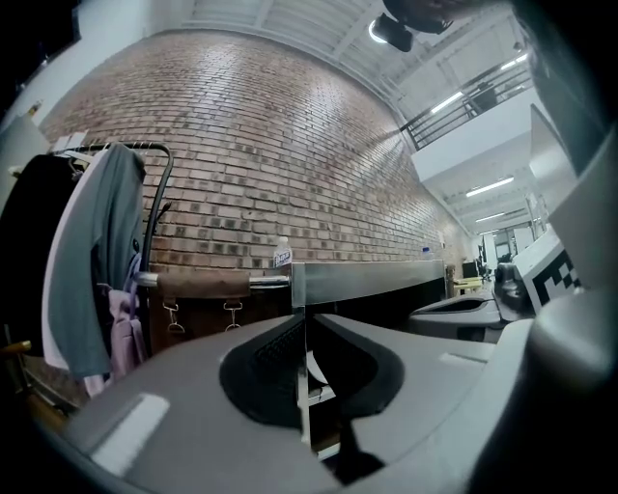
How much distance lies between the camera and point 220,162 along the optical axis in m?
0.660

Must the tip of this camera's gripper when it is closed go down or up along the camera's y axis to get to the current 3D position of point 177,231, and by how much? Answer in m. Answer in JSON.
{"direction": "up", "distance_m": 0.115}

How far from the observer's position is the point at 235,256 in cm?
62.8

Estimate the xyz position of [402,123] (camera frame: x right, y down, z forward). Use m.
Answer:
(2.217, -2.892, 2.486)

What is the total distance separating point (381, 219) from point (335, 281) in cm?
116.9

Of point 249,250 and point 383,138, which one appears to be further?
point 383,138

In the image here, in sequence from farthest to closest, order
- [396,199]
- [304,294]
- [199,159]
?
[396,199], [199,159], [304,294]

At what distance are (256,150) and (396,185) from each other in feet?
5.270

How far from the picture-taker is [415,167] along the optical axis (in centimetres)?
219.8

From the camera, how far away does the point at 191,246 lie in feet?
1.787

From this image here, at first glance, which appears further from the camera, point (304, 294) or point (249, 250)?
point (249, 250)

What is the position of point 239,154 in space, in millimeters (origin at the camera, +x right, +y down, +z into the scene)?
(-397, -521, 719)

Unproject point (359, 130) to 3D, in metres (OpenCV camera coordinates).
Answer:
(0.622, -1.391, 1.453)

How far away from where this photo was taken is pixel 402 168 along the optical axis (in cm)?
181.1

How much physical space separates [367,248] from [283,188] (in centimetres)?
73.0

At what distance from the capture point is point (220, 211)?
63.0cm

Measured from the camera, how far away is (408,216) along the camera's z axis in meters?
1.555

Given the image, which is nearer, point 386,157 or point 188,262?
point 188,262

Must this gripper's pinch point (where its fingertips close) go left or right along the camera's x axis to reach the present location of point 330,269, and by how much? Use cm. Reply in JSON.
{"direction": "right", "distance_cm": 3.6}

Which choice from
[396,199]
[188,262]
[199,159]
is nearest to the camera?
[188,262]

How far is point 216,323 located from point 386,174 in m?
1.935

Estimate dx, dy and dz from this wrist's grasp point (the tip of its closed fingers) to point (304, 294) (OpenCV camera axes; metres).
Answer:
(-0.015, 0.037, 0.144)

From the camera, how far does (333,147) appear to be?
1120 millimetres

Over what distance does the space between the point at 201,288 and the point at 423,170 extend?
129.23 inches

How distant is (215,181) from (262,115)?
0.680m

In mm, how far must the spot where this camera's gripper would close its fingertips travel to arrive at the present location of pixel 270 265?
619

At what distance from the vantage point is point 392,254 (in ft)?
3.969
